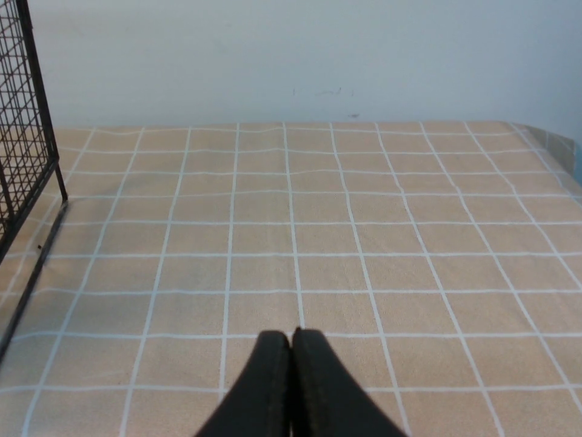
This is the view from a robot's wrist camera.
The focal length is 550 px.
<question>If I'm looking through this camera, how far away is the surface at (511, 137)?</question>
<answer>The depth is 60.0 centimeters.</answer>
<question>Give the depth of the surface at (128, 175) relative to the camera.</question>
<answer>Around 51.0 centimeters.</answer>
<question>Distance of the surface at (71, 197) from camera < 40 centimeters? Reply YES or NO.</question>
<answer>NO</answer>
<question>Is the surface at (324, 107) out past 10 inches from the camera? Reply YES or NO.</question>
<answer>YES</answer>
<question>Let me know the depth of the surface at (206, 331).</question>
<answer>Depth: 35.0 centimeters.</answer>
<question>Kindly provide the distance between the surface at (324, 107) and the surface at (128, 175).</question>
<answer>Best guess: 22.8 centimeters.</answer>
